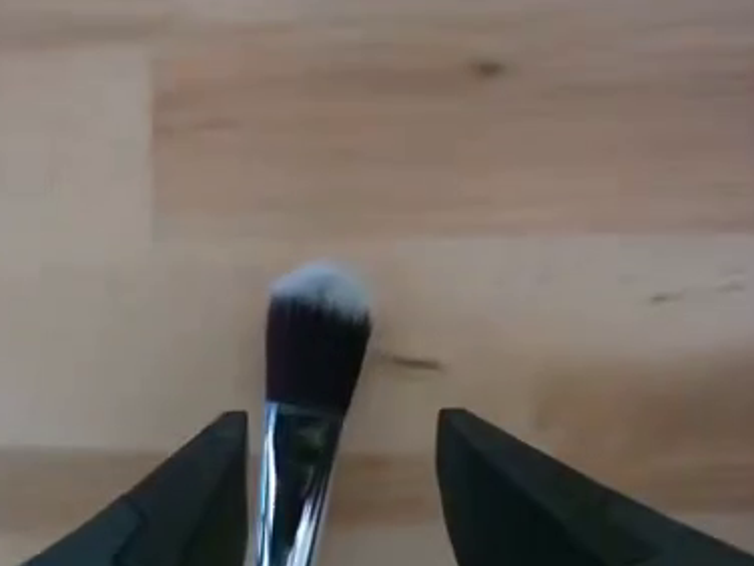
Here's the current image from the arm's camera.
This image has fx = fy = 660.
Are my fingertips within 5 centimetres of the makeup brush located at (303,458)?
Yes
